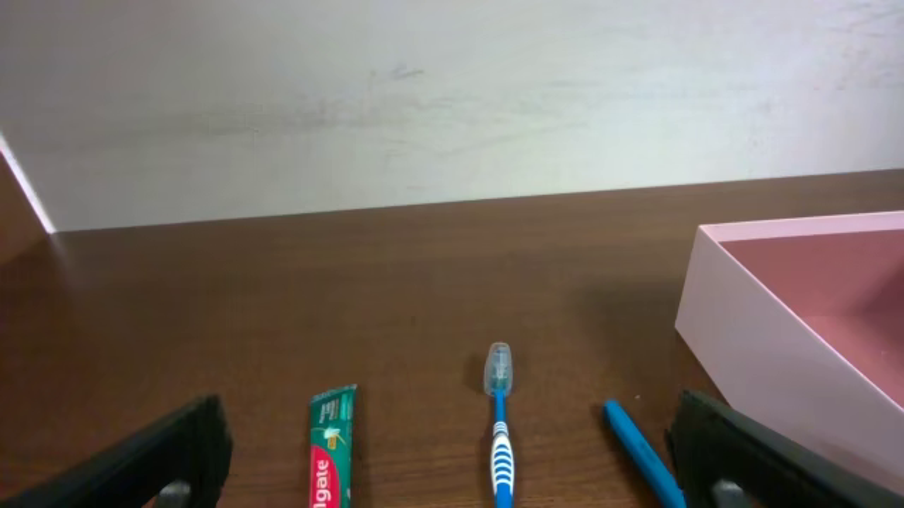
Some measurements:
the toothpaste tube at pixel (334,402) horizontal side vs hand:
Left
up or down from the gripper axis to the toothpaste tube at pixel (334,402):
Down
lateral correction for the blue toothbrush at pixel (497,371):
Right
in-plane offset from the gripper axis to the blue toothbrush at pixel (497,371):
1.2 inches right, 5.6 inches down
